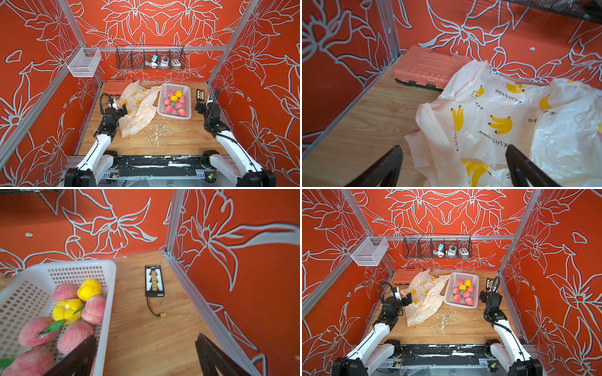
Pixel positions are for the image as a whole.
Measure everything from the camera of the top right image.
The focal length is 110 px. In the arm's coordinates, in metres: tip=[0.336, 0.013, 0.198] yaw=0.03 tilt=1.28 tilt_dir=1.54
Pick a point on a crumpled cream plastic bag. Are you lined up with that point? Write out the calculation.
Crumpled cream plastic bag: at (488, 116)
Going straight down, the gripper lands at: (438, 182)
Offset right in the image ≈ 0.119 m
Offset up in the image ≈ 0.125 m
Image right, in the arm's axes = (cos(yaw), sin(yaw)) = (cos(0.03), sin(0.03)) = (1.000, 0.030)
Image up, in the arm's axes = (-sin(yaw), cos(yaw)) = (-0.030, 1.000)
Move = offset right × image right + offset up × image up = 0.119 × (1.000, 0.030) + 0.125 × (-0.030, 1.000) = (0.115, 0.129) m
Goal = tip + move = (0.336, 0.013) + (0.115, 0.129) = (0.451, 0.142) m
Distance to move = √(0.115² + 0.129²) = 0.173 m
Lined up (within 0.02 m)? 0.173 ≥ 0.02, so no
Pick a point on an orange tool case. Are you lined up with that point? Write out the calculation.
Orange tool case: at (428, 69)
Going straight down, the gripper lands at: (438, 182)
Offset right in the image ≈ -0.065 m
Offset up in the image ≈ 0.273 m
Image right, in the arm's axes = (cos(yaw), sin(yaw)) = (cos(0.03), sin(0.03)) = (1.000, 0.030)
Image up, in the arm's axes = (-sin(yaw), cos(yaw)) = (-0.030, 1.000)
Move = offset right × image right + offset up × image up = -0.065 × (1.000, 0.030) + 0.273 × (-0.030, 1.000) = (-0.073, 0.271) m
Goal = tip + move = (0.336, 0.013) + (-0.073, 0.271) = (0.263, 0.284) m
Distance to move = √((-0.073)² + 0.271²) = 0.281 m
Lined up (within 0.02 m)? 0.281 ≥ 0.02, so no
